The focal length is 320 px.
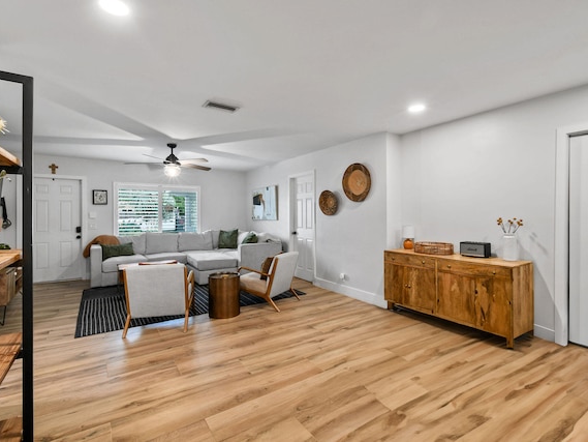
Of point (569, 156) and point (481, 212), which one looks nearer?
point (569, 156)

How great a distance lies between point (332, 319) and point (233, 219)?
182 inches

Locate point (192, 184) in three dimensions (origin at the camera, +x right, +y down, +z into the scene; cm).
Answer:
(-234, -84, 729)

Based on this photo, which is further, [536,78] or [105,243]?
[105,243]

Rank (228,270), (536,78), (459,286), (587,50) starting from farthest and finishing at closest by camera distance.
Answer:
(228,270) → (459,286) → (536,78) → (587,50)

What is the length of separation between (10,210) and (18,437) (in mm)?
5510

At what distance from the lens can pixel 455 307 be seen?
343 cm

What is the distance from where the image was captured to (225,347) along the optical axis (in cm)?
304

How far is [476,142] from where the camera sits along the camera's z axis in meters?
3.69

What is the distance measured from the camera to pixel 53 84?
276 cm

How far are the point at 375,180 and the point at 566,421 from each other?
3156 millimetres

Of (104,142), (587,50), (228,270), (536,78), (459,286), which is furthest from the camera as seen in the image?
(228,270)

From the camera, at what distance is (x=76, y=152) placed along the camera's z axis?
553 centimetres

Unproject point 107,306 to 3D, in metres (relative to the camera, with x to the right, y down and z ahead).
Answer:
(-2.52, 1.16, 4.26)

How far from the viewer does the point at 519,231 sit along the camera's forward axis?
335 cm

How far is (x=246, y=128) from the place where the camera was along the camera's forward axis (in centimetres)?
422

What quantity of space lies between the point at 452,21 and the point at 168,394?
310 centimetres

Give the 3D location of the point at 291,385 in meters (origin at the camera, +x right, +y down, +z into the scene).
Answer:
(-0.02, 1.24, 2.39)

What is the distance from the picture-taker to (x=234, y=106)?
11.0 feet

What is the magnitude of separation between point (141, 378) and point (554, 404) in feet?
9.76

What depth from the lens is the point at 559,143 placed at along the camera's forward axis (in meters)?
3.05

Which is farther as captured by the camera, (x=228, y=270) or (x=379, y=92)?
(x=228, y=270)

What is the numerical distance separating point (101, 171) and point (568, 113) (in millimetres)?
7167
